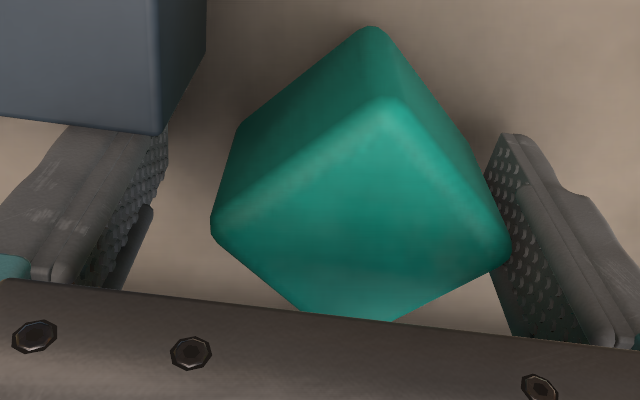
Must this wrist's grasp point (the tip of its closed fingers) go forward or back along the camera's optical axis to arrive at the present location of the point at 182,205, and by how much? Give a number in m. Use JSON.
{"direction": "forward", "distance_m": 0.027}

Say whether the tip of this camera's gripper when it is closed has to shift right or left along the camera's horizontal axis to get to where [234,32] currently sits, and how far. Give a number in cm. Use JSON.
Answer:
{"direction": "left", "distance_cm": 2.7}

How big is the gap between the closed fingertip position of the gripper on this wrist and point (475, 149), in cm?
4.8

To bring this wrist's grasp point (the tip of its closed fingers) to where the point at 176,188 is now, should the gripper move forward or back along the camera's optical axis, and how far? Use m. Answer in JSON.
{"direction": "forward", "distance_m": 0.022}

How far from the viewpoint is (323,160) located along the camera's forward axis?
104 millimetres

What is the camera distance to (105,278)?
107mm

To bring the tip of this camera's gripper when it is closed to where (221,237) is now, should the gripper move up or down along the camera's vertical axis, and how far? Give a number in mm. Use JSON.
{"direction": "down", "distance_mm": 24}

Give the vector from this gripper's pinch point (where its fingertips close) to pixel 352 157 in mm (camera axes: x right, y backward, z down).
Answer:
(3, 50, 7)

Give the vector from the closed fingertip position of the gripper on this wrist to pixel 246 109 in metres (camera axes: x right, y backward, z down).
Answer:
(-0.026, -0.005, -0.012)

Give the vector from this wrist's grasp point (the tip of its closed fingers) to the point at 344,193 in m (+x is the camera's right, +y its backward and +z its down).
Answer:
(0.002, 0.044, 0.014)

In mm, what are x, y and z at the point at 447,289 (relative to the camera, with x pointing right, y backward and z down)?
(31, -125, 22)

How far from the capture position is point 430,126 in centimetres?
11.1

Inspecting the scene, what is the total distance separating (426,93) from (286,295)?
65mm

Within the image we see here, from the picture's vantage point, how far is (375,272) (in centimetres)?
12.2

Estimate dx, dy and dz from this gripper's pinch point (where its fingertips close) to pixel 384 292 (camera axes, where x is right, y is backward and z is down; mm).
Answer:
(13, 27, 38)

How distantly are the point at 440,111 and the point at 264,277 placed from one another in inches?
2.59

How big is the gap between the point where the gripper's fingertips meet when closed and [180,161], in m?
0.052

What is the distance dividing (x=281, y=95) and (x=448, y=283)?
68 millimetres

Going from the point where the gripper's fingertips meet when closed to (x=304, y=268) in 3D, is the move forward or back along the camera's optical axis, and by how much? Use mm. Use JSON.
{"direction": "back", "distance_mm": 32}

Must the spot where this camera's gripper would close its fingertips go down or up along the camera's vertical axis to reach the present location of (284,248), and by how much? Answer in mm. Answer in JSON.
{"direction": "down", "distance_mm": 26}
